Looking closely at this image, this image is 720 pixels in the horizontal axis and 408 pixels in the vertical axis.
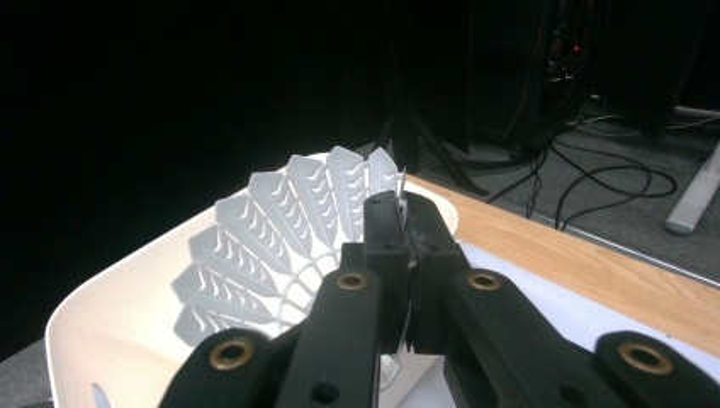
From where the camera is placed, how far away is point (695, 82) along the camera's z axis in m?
1.569

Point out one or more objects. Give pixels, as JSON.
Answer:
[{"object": "lattice skirt", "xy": [274, 247]}]

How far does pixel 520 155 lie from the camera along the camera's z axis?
1600 millimetres

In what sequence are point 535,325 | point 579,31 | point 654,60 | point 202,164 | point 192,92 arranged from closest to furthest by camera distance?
point 535,325
point 192,92
point 202,164
point 654,60
point 579,31

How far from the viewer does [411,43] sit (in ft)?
4.413

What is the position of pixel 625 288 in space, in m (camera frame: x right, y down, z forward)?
(0.274, 0.087, 0.377)

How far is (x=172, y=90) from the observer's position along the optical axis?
102.0 centimetres

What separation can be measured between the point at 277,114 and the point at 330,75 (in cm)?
25.4

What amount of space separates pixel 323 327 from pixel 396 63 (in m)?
1.395

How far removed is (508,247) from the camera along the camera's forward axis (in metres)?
0.447

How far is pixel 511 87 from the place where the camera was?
1334 mm

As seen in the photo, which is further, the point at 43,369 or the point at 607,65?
the point at 607,65

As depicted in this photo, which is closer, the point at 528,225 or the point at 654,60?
the point at 528,225

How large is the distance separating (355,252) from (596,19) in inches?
78.13

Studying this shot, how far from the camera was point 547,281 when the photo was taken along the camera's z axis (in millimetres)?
376

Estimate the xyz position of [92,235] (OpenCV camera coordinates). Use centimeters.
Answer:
(-73.9, 8.9, 101.6)

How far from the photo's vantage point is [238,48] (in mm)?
1106

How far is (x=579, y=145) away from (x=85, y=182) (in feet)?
5.977
